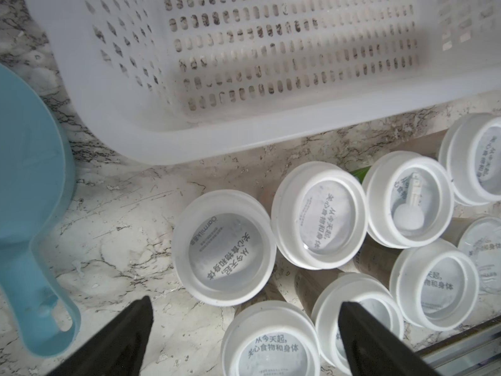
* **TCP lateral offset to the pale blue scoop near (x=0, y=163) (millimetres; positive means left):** 196
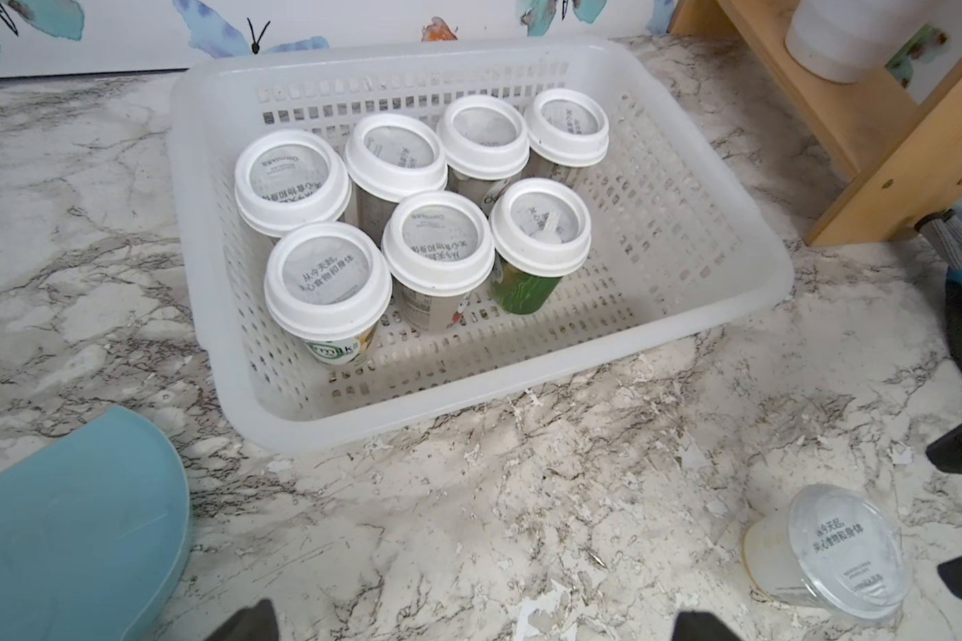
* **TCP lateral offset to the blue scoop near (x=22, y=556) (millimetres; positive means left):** 246
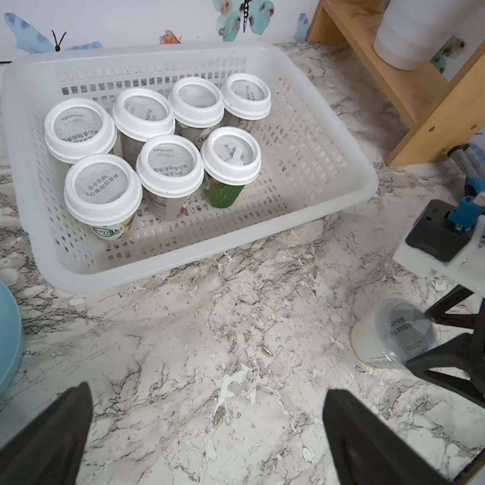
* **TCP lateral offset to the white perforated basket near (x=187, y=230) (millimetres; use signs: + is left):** 24
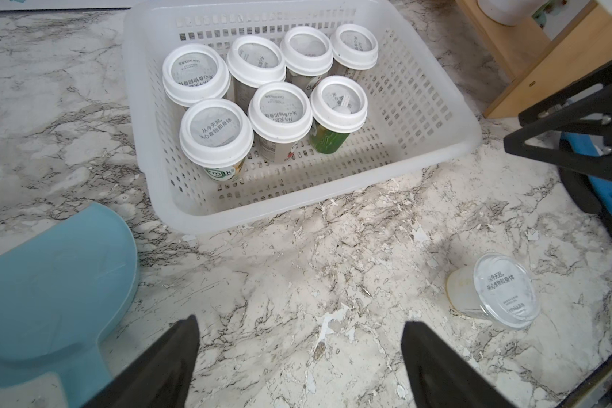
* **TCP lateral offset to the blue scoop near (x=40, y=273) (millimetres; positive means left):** 253
